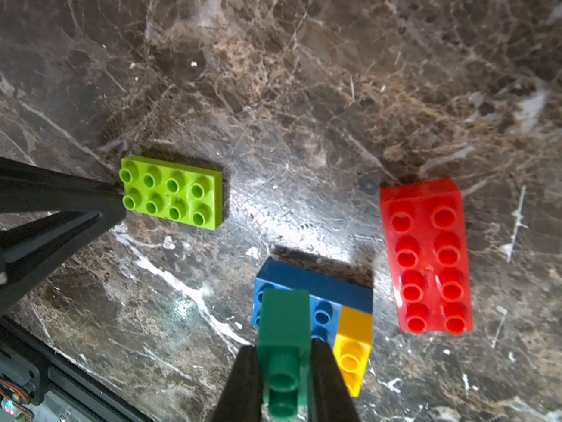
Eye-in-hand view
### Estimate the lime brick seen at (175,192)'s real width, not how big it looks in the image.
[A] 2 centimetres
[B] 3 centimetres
[B] 3 centimetres

